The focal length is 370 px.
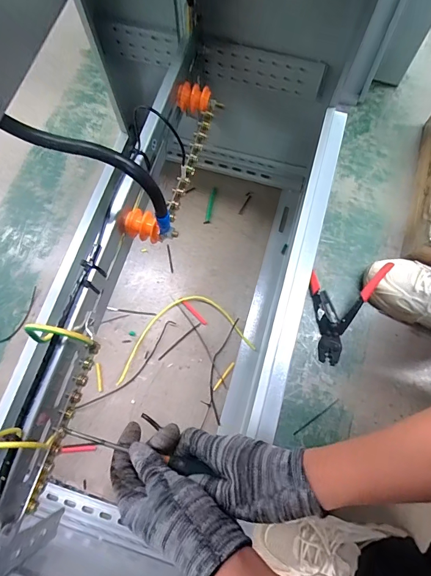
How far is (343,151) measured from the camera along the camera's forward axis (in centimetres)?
76.6

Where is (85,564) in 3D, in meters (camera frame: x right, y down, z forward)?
(-0.165, 0.350, 0.465)

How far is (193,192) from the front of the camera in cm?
73.7

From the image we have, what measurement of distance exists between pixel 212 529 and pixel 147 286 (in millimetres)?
459

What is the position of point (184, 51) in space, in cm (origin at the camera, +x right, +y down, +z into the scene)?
(-4.0, -30.2, 47.1)

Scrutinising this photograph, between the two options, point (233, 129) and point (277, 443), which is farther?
point (233, 129)

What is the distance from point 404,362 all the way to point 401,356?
0.01m

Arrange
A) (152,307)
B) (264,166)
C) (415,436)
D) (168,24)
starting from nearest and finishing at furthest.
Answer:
1. (415,436)
2. (168,24)
3. (152,307)
4. (264,166)

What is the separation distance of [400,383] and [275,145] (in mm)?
475

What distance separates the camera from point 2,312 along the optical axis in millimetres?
670

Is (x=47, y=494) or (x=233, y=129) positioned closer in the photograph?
(x=47, y=494)

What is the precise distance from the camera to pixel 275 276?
26.93 inches

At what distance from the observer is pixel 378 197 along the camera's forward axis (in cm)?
72.9

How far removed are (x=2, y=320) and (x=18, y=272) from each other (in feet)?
0.30

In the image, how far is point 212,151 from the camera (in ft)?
2.43

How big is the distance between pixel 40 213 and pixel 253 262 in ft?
1.41

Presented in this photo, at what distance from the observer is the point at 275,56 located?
508 mm

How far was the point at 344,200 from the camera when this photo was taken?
733mm

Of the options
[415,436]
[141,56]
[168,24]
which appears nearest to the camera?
[415,436]

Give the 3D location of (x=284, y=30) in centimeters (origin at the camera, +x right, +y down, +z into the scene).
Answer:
(12.1, -44.9, 64.3)

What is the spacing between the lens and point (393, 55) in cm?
87.1

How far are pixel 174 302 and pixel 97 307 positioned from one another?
0.27 metres
